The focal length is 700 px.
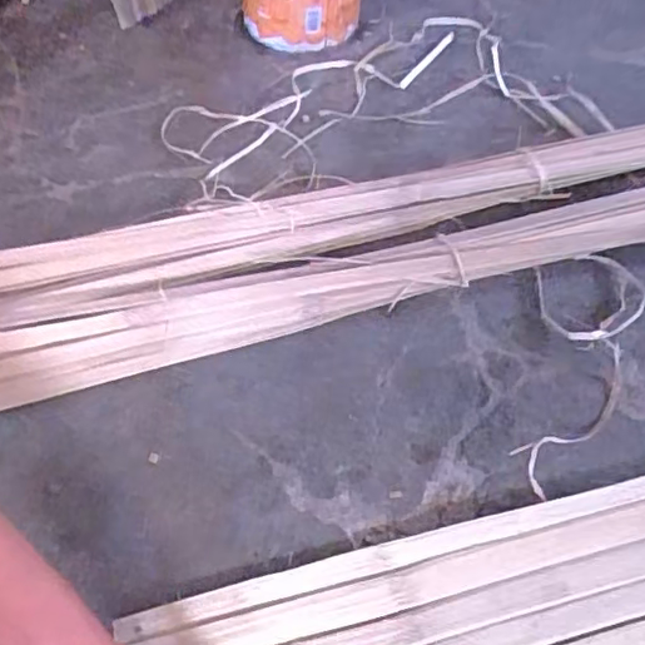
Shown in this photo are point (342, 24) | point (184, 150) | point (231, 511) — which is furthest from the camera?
point (342, 24)

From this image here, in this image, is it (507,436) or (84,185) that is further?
(84,185)

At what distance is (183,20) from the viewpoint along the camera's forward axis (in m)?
0.963

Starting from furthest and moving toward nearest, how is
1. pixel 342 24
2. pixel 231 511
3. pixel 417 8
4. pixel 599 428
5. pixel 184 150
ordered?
pixel 417 8
pixel 342 24
pixel 184 150
pixel 599 428
pixel 231 511

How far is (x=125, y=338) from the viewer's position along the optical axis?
1.972ft

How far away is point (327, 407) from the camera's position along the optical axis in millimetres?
612

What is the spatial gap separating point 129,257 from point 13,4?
54.9 centimetres

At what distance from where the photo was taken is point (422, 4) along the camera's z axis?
1.055 m

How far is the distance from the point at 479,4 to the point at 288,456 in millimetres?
735

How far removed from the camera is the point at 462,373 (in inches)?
25.08

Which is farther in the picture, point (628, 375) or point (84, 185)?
point (84, 185)

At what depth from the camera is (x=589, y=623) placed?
51.0 centimetres

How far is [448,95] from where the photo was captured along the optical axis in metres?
0.810

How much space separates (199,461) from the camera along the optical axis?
0.573 meters

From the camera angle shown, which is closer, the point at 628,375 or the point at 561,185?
the point at 628,375

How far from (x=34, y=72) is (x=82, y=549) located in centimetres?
64.1

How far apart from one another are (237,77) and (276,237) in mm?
304

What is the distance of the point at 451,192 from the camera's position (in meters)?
0.703

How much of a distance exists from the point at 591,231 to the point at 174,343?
415 millimetres

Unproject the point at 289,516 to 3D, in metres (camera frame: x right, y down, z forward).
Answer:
(-0.026, 0.154, 0.552)

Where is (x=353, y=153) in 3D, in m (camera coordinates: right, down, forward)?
(0.034, -0.192, 0.811)

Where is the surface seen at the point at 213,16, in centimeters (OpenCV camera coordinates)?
(-15.1, -41.7, 96.4)

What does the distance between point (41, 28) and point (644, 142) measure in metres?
0.769
